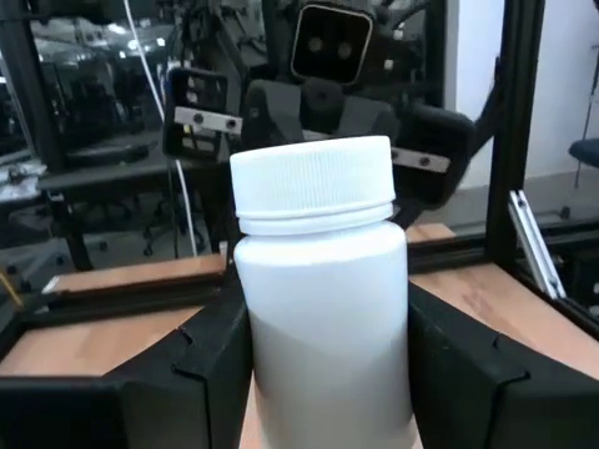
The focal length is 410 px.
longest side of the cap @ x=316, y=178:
34mm.
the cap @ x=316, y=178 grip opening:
14mm.
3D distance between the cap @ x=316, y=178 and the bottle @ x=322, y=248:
14mm.
